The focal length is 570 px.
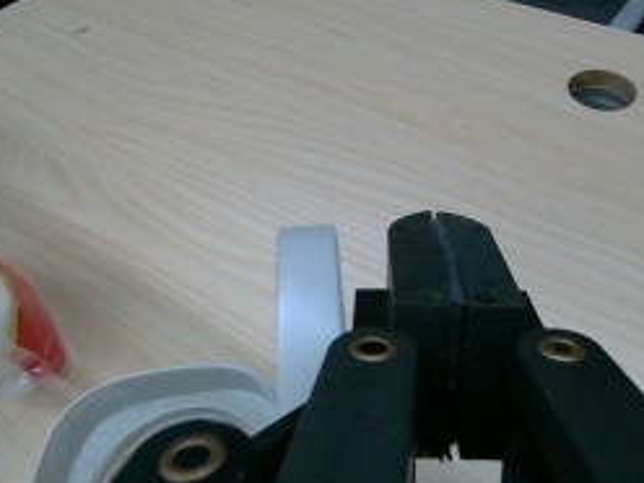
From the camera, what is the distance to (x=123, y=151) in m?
0.416

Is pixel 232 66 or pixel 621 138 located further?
pixel 232 66

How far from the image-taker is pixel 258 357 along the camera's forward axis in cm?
30.1

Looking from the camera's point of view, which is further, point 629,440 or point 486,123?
point 486,123

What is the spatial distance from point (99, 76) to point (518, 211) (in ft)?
1.164

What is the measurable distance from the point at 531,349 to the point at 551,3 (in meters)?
1.734

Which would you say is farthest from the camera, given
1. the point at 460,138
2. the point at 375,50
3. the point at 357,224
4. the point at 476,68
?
the point at 375,50

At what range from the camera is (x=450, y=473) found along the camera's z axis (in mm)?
250

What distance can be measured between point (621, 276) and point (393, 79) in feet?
0.737

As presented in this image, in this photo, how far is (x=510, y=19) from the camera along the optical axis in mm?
457

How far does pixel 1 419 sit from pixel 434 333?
0.292 metres

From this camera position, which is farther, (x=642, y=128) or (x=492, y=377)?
(x=642, y=128)

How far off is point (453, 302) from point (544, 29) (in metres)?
0.437

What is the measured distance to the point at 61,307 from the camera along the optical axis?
0.340 metres

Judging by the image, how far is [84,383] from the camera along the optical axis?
308 mm

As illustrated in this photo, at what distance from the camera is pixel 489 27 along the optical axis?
0.453 m

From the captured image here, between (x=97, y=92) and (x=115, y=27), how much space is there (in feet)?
0.315

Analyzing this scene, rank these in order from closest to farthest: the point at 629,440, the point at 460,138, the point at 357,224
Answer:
1. the point at 629,440
2. the point at 357,224
3. the point at 460,138

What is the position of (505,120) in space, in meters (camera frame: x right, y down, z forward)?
(0.129, -0.085, 0.383)

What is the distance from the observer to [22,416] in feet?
0.991

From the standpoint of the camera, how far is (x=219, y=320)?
31.8 centimetres

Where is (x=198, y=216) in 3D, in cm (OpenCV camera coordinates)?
(-7.7, -1.6, 36.7)

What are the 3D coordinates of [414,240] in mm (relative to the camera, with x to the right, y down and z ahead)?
(17, 0, 105)
